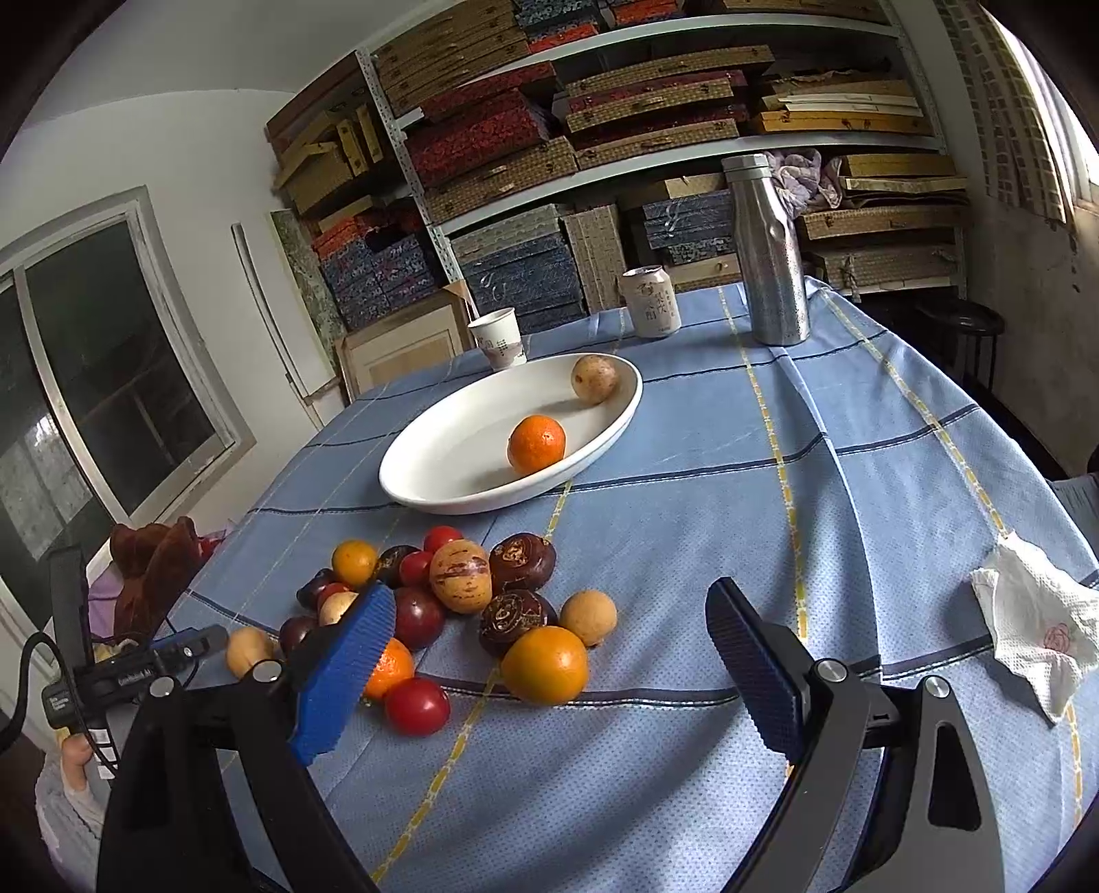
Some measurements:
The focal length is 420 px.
Q: Which sideways nudge to the paper cup is the risky one with the steel bottle at <768, 251> nearby, right or left from the camera's view?
A: right
Q: A tight bounding box around the steel bottle at <768, 251> must grow to also include the paper cup. Which side edge has to be pushed outward, the right or left one?
A: left
